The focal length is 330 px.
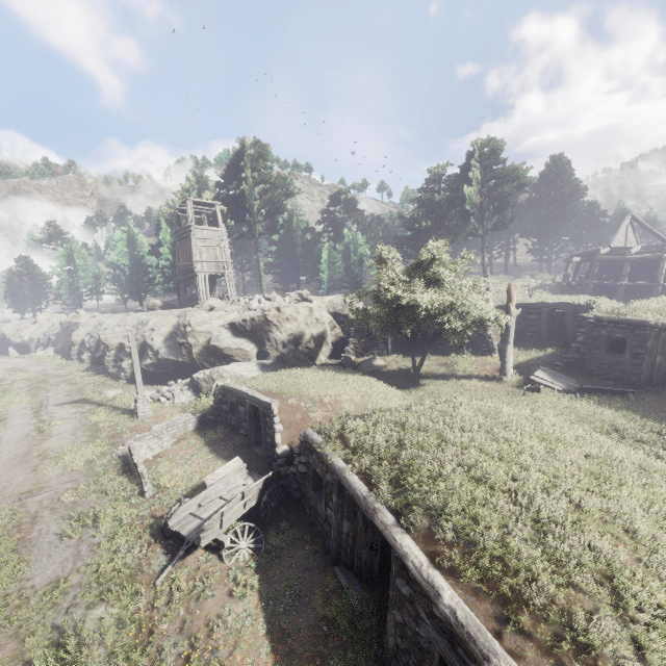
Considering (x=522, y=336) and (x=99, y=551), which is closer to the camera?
(x=99, y=551)

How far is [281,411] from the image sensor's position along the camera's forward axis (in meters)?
12.5

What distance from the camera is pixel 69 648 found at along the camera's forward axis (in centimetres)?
668

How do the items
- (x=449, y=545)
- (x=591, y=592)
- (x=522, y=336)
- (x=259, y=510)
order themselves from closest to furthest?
(x=591, y=592)
(x=449, y=545)
(x=259, y=510)
(x=522, y=336)

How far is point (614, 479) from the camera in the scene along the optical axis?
6.80 meters

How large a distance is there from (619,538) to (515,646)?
259 centimetres

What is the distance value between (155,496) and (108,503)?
1.47 meters

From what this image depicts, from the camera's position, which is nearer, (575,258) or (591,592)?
(591,592)

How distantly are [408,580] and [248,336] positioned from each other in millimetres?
17370

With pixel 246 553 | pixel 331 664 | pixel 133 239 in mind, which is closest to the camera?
pixel 331 664

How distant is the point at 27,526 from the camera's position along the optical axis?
10367 millimetres

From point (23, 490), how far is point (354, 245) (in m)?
33.8

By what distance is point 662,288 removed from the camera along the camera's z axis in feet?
94.0

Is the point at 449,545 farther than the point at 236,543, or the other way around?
the point at 236,543

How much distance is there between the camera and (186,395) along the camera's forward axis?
20516 mm

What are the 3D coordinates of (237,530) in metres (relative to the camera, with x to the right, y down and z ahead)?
(-2.75, 5.69, 9.61)

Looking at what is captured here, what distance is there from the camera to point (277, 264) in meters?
43.5

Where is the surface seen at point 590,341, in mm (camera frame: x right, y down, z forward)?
(12242, 420, 15828)

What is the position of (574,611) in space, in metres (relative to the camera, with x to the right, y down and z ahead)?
(3.25, 3.74, 4.47)

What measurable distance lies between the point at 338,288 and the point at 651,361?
25636 millimetres

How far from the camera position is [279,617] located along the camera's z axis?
24.9ft

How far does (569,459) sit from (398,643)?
5.16m

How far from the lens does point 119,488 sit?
12.1 meters
